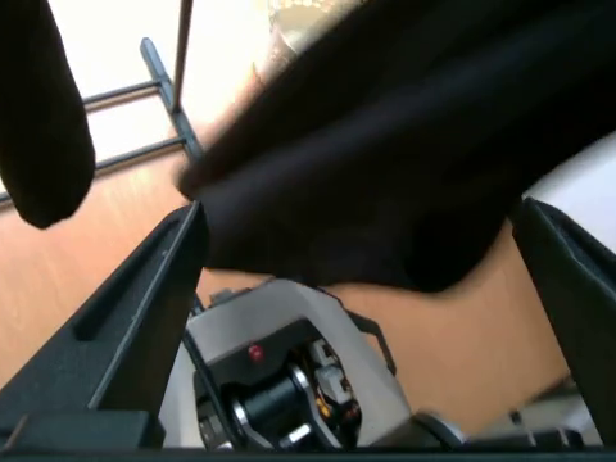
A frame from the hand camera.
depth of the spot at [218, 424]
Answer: 92.4 cm.
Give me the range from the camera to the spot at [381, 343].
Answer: 108.7 cm.
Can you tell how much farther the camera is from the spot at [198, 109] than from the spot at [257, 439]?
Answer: 31.0 cm.
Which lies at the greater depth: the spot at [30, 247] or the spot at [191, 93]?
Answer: The spot at [191, 93].
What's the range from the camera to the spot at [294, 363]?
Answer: 103.6 cm.
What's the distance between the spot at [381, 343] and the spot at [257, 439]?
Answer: 38.7 cm.
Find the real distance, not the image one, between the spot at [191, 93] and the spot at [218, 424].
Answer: 88.3 cm.
